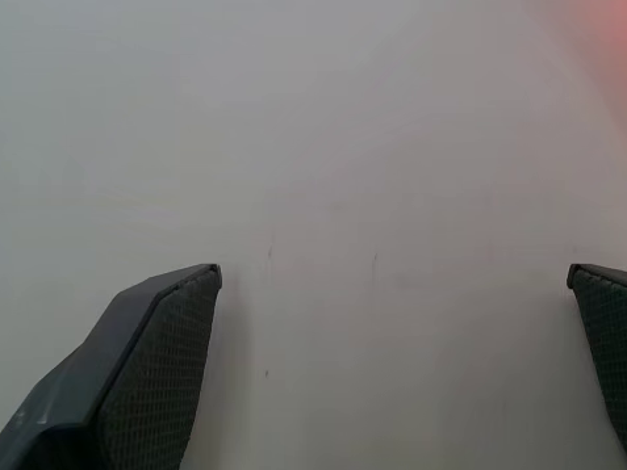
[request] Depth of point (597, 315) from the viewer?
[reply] 8.6 cm
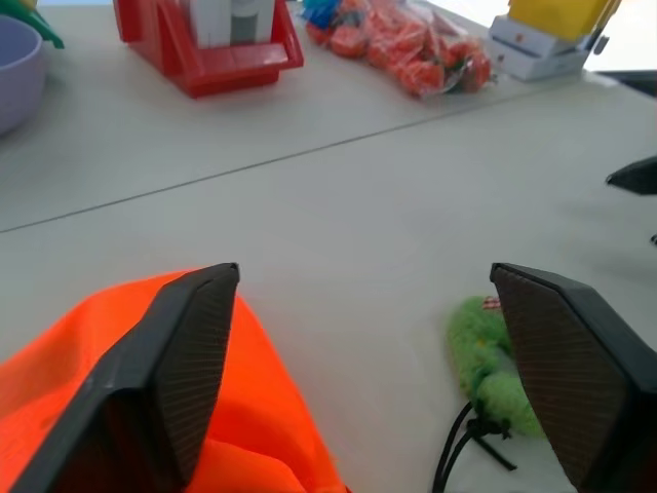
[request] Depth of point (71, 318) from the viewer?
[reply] 15.7 cm
